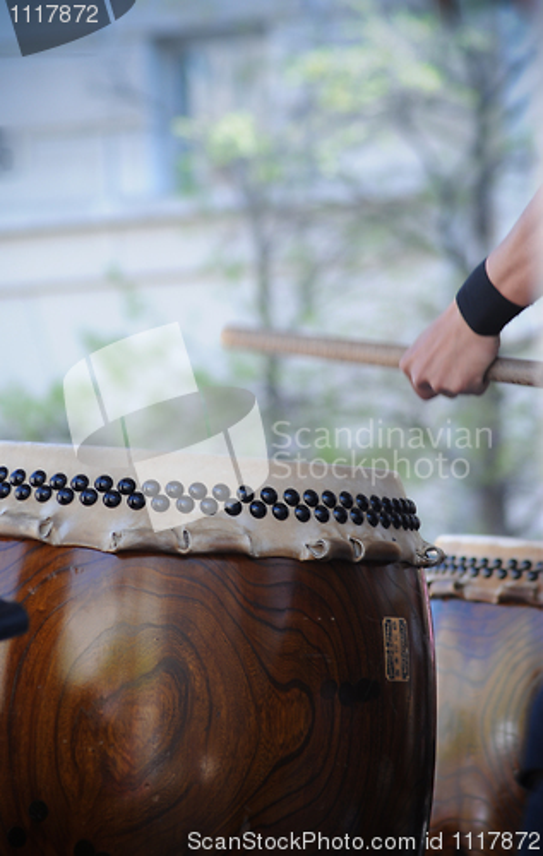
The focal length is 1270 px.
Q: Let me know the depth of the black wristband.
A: 1.28 m
